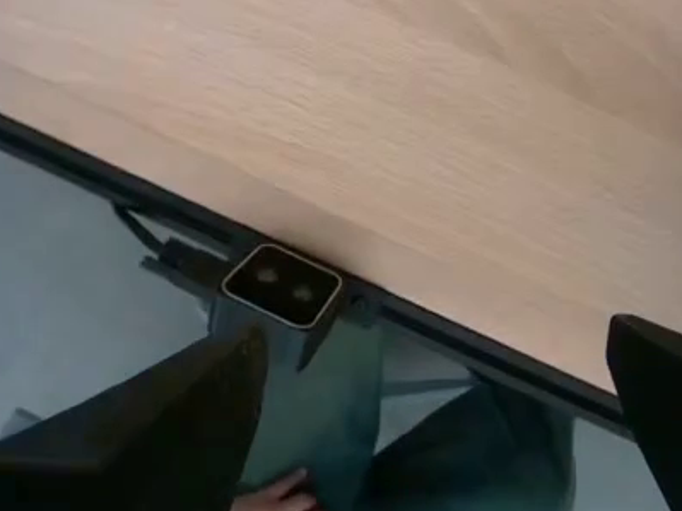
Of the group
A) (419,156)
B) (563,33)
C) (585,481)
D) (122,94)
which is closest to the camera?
(563,33)

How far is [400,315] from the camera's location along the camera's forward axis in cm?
25.7

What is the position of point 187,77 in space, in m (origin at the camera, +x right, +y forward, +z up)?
(-0.058, 0.219, 0.068)

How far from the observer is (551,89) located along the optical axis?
0.176 meters

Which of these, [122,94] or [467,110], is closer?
[467,110]

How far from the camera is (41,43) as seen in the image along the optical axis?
247mm

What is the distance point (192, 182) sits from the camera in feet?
0.879

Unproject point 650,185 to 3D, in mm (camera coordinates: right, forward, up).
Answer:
(104, 177, 24)

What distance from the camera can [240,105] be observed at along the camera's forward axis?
21.2 cm

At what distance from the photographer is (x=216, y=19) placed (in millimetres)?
209

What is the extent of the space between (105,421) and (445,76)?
0.156 metres

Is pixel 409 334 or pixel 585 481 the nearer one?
pixel 409 334

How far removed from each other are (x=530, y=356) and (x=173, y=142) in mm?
188

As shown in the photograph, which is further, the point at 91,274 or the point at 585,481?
the point at 91,274

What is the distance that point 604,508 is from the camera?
114.7 cm

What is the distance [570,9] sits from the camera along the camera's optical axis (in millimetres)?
165

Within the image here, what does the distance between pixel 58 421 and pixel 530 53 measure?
165 mm

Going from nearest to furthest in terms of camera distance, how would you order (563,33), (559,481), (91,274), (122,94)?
(563,33), (122,94), (559,481), (91,274)

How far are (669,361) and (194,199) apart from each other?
0.227 meters

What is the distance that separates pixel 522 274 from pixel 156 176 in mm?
175

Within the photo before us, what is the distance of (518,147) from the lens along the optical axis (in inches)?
7.38

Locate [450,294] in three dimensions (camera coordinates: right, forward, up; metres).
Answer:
(0.049, 0.246, -0.017)
